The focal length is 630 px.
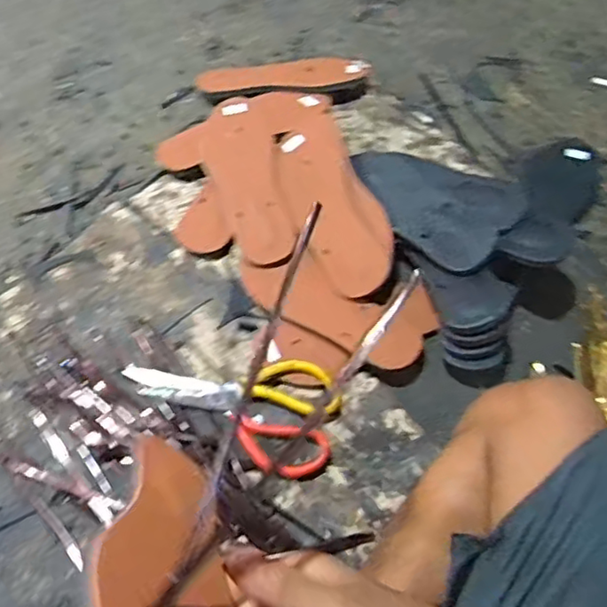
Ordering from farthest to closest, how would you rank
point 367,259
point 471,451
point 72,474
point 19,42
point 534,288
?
1. point 19,42
2. point 534,288
3. point 367,259
4. point 72,474
5. point 471,451

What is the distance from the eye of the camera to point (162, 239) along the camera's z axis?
799 millimetres

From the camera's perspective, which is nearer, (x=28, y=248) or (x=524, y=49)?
(x=28, y=248)

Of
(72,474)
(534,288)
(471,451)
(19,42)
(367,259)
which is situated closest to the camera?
(471,451)

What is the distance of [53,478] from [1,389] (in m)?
0.124

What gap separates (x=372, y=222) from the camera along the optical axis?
0.742 metres

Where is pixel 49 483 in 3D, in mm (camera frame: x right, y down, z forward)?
(-263, 186, 653)

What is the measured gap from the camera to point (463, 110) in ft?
3.041

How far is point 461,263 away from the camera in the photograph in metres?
0.704

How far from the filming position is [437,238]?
2.361 ft

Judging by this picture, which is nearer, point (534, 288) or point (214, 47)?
point (534, 288)

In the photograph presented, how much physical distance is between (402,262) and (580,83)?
17.97 inches

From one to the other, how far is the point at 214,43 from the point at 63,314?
50.8 cm

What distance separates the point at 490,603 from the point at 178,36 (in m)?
0.903

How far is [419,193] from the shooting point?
0.754 meters

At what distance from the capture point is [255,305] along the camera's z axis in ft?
2.497

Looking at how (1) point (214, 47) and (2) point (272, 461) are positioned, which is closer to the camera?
(2) point (272, 461)

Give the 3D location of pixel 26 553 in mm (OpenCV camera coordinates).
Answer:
(-275, 248, 625)

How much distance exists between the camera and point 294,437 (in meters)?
0.695

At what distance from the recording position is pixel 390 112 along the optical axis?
91.1 cm

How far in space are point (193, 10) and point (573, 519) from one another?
92.5cm

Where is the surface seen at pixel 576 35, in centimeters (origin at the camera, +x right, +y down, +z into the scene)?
(43.5, -42.8, 100.6)

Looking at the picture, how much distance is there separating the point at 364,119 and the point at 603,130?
35.9 centimetres
